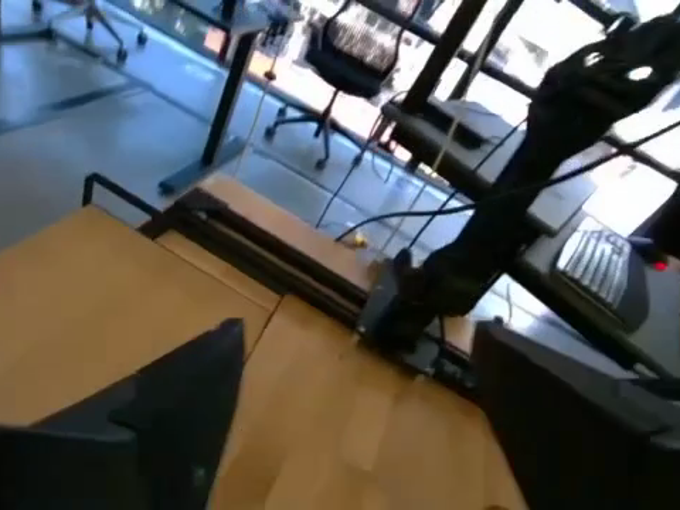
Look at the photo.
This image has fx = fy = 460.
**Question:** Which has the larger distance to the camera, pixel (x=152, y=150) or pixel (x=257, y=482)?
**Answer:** pixel (x=152, y=150)

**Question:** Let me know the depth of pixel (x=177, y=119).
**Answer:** 259 centimeters

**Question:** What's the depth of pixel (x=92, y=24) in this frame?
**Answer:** 289 centimeters

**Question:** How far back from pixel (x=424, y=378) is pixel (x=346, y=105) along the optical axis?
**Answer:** 257 centimeters

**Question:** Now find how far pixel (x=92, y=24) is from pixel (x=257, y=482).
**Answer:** 337 centimeters

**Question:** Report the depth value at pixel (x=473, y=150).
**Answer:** 103 centimeters

